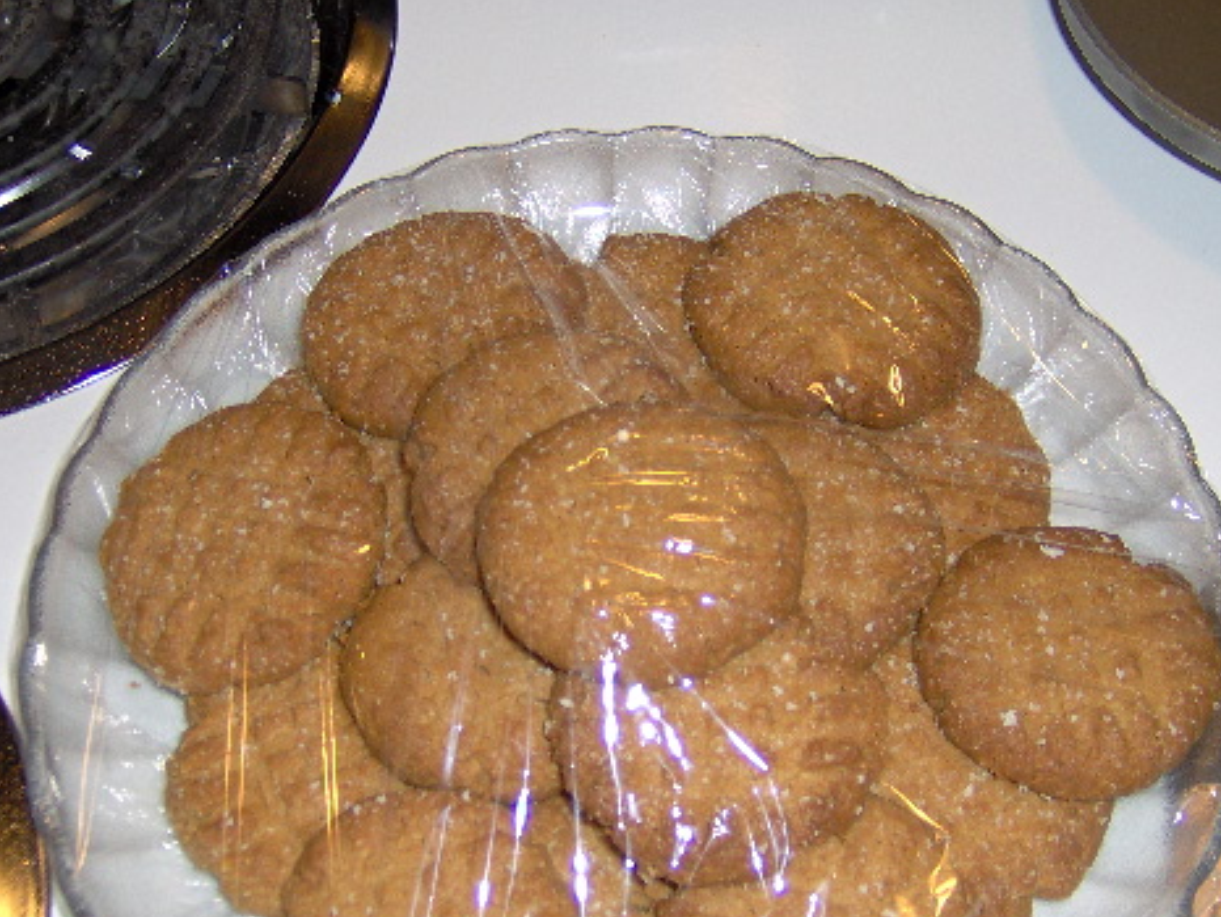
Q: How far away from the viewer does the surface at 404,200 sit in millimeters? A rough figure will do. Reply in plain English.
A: From where the picture was taken, the surface at 404,200 is about 441 mm away.
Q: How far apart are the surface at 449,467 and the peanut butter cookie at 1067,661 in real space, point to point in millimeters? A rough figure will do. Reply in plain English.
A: Measured in 3D, the distance from the surface at 449,467 to the peanut butter cookie at 1067,661 is 142 mm.
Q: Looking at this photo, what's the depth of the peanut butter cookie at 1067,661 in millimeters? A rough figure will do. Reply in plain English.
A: In this image, the depth of the peanut butter cookie at 1067,661 is roughly 388 mm.
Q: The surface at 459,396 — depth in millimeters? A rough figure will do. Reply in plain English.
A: The camera sees the surface at 459,396 at a depth of 392 mm.
